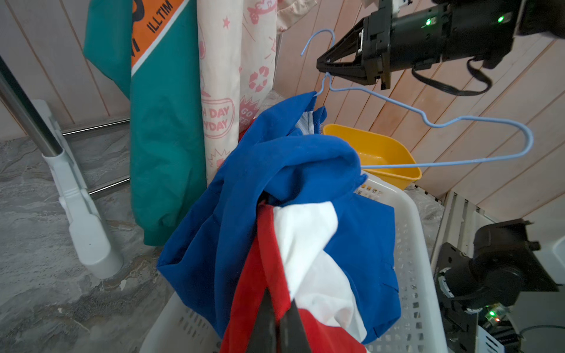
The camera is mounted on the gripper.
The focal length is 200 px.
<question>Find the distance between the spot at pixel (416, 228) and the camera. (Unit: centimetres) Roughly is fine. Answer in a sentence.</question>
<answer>Looking through the camera, the spot at pixel (416, 228) is about 29 centimetres away.</answer>
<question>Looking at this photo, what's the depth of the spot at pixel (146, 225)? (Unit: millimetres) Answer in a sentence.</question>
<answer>From where the picture was taken, the spot at pixel (146, 225) is about 229 millimetres away.</answer>
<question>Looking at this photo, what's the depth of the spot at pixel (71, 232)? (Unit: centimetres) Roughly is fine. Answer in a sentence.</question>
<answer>The z-distance from the camera to the spot at pixel (71, 232) is 25 centimetres.</answer>
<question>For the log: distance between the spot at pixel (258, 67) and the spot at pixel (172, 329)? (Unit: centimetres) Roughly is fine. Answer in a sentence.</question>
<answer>The distance from the spot at pixel (258, 67) to the spot at pixel (172, 329) is 25 centimetres.</answer>
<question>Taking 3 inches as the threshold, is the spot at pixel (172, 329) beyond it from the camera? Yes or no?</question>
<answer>Yes</answer>
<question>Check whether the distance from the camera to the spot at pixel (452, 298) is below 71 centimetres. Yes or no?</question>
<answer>Yes</answer>
